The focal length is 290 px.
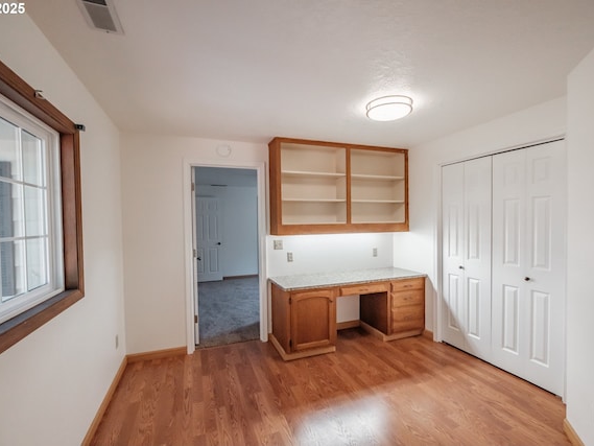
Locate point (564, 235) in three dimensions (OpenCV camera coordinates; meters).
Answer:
(2.11, 0.10, 2.16)

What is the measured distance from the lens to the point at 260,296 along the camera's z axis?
3.54 metres

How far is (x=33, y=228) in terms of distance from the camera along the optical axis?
1600mm

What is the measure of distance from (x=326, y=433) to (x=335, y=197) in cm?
250

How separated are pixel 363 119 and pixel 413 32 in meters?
1.23

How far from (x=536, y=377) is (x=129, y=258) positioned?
396cm

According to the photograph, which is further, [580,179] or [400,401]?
[400,401]

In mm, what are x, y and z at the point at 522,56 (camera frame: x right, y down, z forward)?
(1299, -953, 1584)

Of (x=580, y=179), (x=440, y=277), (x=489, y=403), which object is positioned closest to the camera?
(x=580, y=179)

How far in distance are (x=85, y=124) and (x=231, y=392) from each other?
2.34 metres

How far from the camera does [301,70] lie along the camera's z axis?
1763 millimetres

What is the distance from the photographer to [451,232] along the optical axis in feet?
10.4

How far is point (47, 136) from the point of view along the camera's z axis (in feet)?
5.69

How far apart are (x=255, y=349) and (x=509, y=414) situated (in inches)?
94.5

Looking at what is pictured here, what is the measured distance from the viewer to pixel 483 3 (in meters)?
1.20

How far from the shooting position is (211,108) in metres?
2.38

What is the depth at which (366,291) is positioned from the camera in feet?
10.7

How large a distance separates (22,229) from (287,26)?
5.34ft

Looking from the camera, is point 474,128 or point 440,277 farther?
point 440,277

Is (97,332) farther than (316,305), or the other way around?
(316,305)

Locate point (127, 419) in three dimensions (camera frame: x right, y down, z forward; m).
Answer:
(-1.24, 1.45, 2.18)

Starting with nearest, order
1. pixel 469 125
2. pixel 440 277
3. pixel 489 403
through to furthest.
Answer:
1. pixel 489 403
2. pixel 469 125
3. pixel 440 277

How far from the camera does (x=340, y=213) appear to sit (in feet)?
11.9
